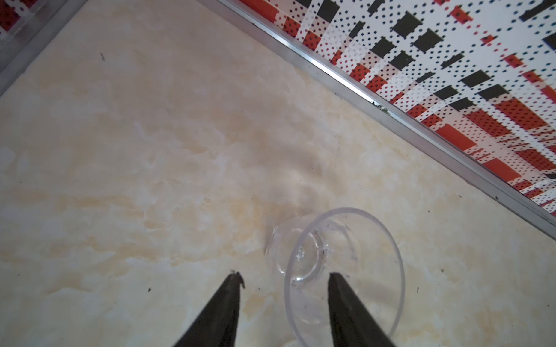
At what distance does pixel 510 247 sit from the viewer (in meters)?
0.305

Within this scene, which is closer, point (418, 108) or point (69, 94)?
point (69, 94)

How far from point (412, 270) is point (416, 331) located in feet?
0.205

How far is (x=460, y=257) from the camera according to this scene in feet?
0.894

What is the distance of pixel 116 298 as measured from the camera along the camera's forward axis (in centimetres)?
16.2

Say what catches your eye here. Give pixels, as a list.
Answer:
- clear glass (343, 266)

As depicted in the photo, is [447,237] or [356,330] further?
[447,237]

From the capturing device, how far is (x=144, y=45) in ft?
0.640

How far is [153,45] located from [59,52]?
0.234 feet

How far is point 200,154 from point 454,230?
0.342 metres

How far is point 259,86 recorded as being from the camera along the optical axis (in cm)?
22.3

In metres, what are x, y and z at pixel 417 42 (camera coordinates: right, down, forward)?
(0.158, -0.140, 0.223)

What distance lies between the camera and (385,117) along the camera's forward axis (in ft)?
0.932

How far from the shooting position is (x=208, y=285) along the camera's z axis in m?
0.181

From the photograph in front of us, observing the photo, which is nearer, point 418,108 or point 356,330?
point 356,330

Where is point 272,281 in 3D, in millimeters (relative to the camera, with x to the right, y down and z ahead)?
(-5, 98, 197)

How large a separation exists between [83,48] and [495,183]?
22.89 inches

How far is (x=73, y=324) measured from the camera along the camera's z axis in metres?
0.153
